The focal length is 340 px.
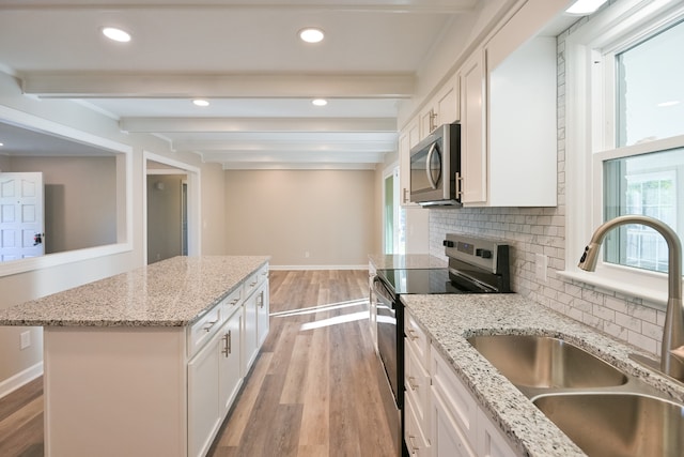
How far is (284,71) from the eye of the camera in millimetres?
2570

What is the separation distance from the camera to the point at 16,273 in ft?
8.72

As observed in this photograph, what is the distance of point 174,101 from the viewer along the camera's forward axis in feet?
10.7

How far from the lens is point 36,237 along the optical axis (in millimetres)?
4293

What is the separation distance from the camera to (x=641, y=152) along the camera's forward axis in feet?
3.82

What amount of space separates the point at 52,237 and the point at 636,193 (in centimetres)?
675

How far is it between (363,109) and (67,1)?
245 cm

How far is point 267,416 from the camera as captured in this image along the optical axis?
7.36ft

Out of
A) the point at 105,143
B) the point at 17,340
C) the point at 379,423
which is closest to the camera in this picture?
the point at 379,423

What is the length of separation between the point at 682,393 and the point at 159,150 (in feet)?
17.6

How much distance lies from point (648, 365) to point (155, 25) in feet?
8.69

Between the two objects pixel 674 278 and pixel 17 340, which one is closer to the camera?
pixel 674 278

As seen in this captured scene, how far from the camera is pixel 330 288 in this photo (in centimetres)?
594

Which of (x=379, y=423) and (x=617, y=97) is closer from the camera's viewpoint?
(x=617, y=97)

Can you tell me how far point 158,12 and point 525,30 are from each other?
5.83 ft

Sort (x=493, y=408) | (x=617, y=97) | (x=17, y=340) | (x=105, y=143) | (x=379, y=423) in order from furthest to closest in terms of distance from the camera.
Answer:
(x=105, y=143) → (x=17, y=340) → (x=379, y=423) → (x=617, y=97) → (x=493, y=408)

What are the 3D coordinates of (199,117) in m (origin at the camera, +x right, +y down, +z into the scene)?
(-1.62, -1.26, 3.87)

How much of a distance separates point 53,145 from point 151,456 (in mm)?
4666

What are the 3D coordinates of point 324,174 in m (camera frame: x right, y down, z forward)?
(-0.40, -1.20, 7.68)

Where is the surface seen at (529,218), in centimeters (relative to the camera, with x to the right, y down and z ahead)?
(95, -5, 172)

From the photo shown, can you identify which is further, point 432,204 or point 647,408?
point 432,204

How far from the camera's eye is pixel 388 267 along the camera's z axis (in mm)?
2750

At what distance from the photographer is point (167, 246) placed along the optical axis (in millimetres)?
7652
